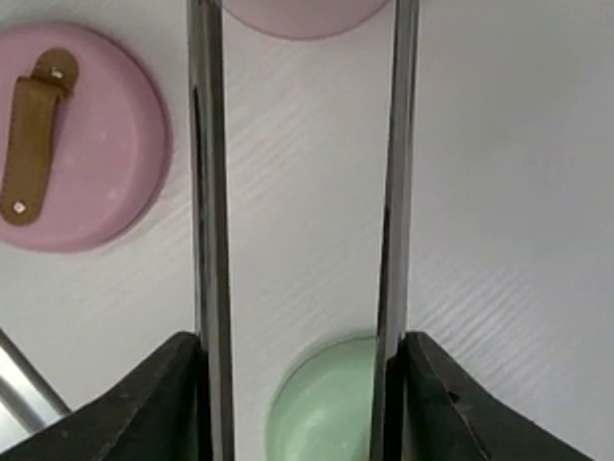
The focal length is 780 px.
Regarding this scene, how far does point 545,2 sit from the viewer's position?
0.356m

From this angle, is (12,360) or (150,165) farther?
(12,360)

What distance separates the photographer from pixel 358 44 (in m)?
0.364

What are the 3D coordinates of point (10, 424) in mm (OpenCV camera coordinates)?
(-150, 98, 395)

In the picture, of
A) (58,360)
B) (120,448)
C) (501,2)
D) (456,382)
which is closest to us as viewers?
(120,448)

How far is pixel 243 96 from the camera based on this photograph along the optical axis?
36.9 centimetres

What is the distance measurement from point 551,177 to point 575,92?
0.041 m

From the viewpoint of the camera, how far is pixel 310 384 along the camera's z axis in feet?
1.202

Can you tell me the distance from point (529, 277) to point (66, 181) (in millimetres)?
220

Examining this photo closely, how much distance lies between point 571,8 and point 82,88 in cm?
22.5

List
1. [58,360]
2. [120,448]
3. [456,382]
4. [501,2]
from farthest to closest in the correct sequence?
[58,360] → [501,2] → [456,382] → [120,448]

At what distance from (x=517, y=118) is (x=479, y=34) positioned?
0.042 m

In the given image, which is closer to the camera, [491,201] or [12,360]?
[491,201]

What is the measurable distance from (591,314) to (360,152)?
13.5 centimetres

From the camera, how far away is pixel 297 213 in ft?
1.227

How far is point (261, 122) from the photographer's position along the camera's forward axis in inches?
14.58

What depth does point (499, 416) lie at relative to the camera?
10.0cm

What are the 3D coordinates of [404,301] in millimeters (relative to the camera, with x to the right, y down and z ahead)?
(46, 34, 369)

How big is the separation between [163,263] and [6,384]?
103 mm

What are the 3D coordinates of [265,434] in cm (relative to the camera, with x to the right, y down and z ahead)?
(-2.0, 10.1, 38.4)

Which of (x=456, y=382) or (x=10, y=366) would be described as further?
(x=10, y=366)

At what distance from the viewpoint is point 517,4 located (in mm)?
357

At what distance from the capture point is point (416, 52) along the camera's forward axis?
0.361 meters
